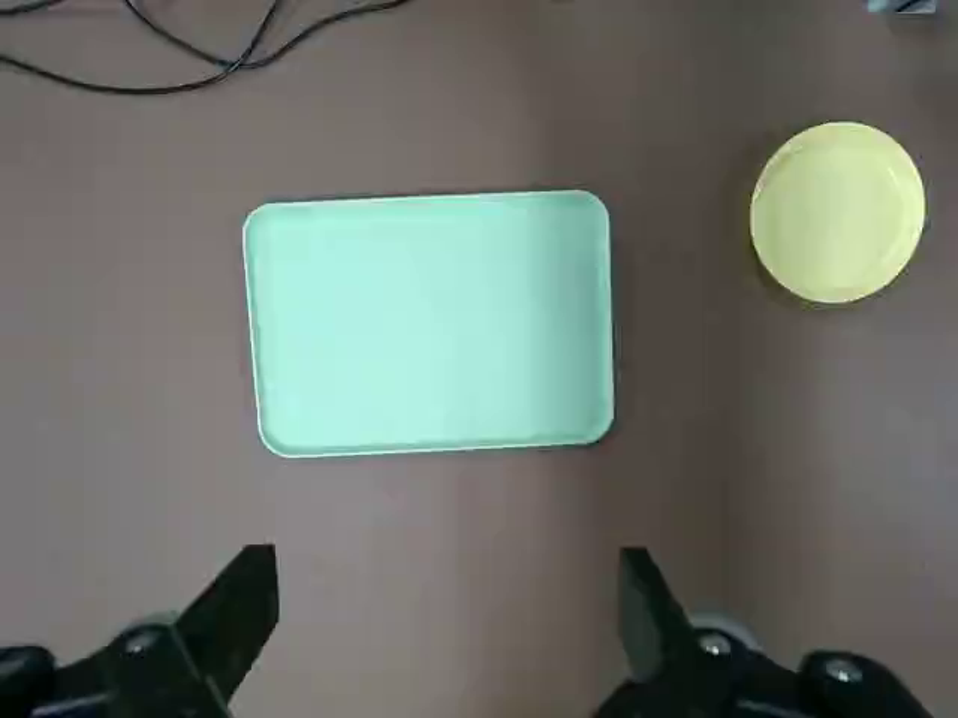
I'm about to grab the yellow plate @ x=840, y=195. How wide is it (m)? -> 0.184 m
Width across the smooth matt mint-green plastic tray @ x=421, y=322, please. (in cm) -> 27.0 cm
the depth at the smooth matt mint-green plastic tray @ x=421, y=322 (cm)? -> 62.5 cm
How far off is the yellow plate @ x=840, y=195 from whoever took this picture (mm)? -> 615 mm
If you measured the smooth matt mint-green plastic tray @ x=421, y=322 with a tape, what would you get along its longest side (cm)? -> 38.5 cm
